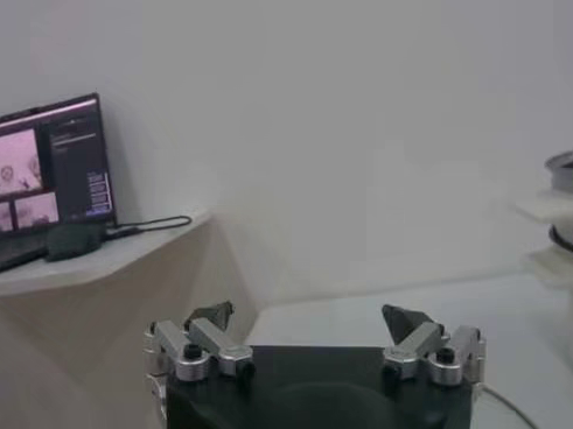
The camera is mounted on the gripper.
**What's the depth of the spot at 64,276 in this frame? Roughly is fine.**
approx. 43 centimeters

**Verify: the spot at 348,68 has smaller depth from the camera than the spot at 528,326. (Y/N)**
N

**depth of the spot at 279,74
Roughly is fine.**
approx. 68 centimeters

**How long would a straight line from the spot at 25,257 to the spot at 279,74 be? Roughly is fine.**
approx. 49 centimeters

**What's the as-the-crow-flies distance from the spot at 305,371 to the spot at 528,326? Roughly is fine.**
approx. 47 centimeters

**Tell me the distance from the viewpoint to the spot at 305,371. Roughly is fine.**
approx. 15 centimeters

